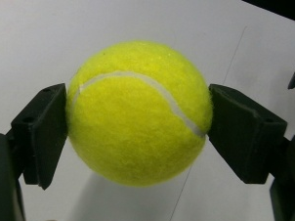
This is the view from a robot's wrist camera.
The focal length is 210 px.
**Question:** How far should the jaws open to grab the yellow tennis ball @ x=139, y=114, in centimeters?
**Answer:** 6.8

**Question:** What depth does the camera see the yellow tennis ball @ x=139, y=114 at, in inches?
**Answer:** 3.4

